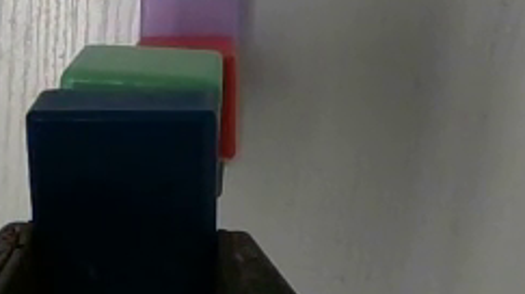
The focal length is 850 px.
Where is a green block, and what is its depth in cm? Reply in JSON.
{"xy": [104, 68], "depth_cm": 16.1}
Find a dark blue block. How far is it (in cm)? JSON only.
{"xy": [124, 165], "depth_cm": 13.6}
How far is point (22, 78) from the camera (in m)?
0.297
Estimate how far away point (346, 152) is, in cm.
29.6
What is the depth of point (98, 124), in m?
0.134
